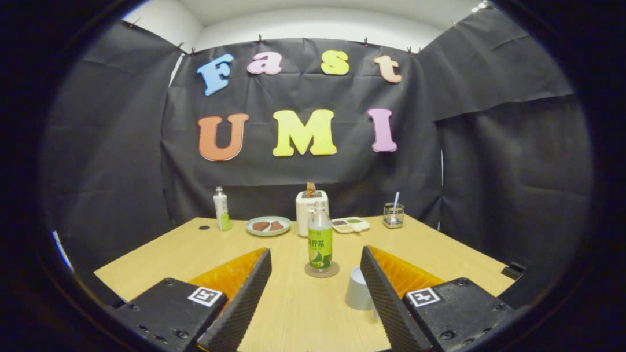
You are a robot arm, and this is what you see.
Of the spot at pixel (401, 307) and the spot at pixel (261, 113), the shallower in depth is the spot at pixel (401, 307).
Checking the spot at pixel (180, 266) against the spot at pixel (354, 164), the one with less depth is the spot at pixel (180, 266).
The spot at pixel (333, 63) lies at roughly 103.4 cm from the camera.
